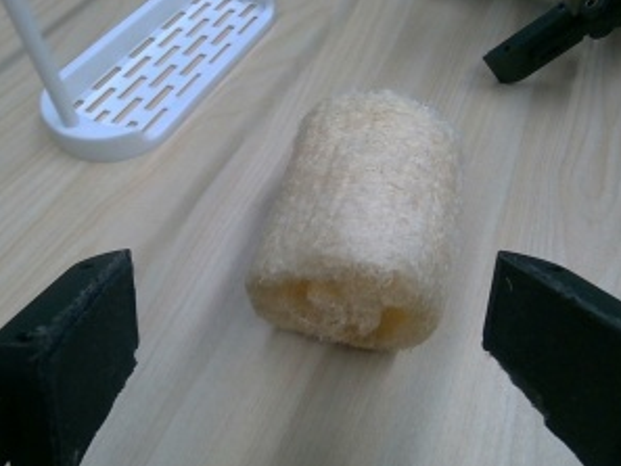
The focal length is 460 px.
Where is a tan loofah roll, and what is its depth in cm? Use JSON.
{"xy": [348, 272], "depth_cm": 11.9}
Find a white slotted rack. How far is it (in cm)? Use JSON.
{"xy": [122, 95], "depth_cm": 24.5}
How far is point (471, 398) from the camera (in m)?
0.159
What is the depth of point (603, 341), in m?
0.068
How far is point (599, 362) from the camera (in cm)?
6.9
